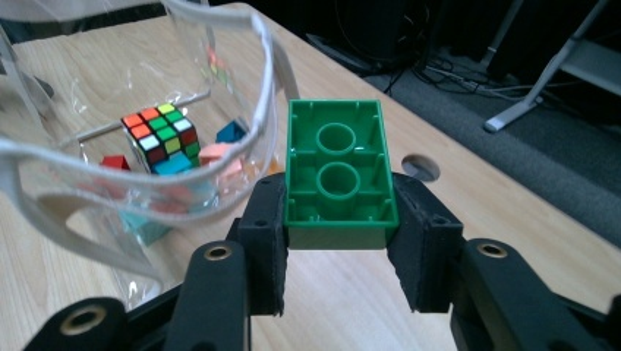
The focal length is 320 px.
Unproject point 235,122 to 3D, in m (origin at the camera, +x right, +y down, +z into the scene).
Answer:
(-0.089, -0.065, 0.381)

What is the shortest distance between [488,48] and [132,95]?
7.255 ft

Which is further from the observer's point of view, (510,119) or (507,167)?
(510,119)

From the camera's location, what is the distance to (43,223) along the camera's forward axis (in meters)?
0.140

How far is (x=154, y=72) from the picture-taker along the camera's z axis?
1.586ft

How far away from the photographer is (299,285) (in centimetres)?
28.7

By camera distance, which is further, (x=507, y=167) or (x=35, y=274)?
(x=507, y=167)

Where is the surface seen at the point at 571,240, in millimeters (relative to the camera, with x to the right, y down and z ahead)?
(294, 72, 354)

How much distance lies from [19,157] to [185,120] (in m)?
0.222

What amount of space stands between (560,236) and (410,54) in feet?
5.408

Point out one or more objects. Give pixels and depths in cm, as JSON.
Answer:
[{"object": "green plastic building brick", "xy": [337, 174], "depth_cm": 8.8}]

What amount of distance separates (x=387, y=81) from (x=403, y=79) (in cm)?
10.4

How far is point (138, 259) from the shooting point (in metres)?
0.288

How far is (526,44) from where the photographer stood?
5.771ft

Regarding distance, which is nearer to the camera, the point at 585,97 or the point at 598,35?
the point at 598,35

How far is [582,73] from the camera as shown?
1522 millimetres

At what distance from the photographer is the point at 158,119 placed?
32.7cm

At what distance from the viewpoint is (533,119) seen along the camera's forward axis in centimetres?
168.2
